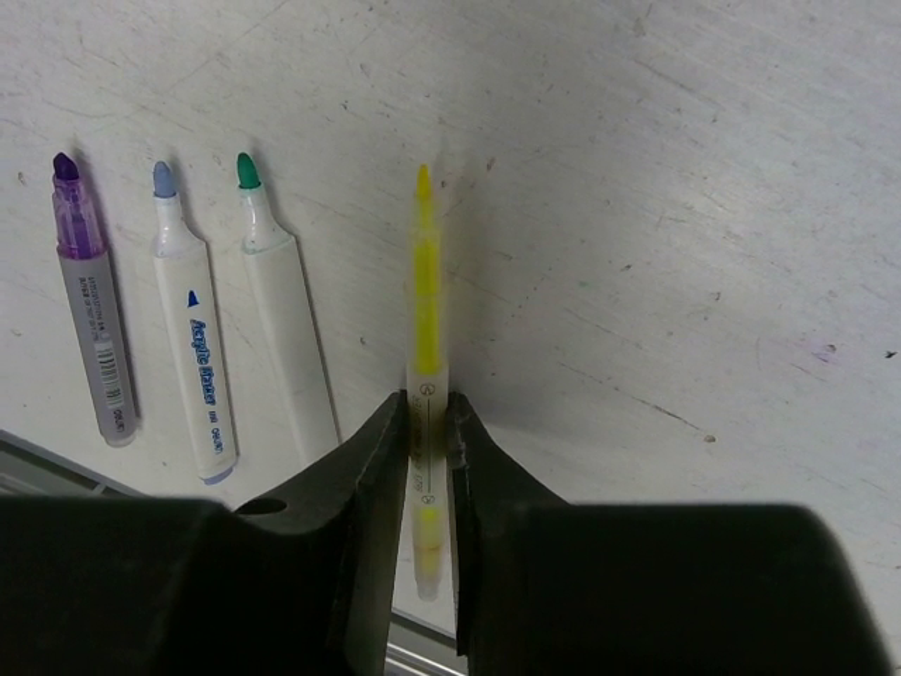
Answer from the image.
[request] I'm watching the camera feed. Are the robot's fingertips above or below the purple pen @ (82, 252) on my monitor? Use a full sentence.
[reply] The robot's fingertips appear below the purple pen @ (82, 252) in the frame.
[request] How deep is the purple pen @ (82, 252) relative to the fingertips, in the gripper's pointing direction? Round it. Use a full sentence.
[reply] The along-axis distance from the fingertips to the purple pen @ (82, 252) works out to 2 cm.
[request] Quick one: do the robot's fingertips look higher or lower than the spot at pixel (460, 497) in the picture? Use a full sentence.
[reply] In the picture, the robot's fingertips appear higher than the spot at pixel (460, 497).
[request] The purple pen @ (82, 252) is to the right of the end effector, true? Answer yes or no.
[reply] No
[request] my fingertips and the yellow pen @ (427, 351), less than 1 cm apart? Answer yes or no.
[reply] No
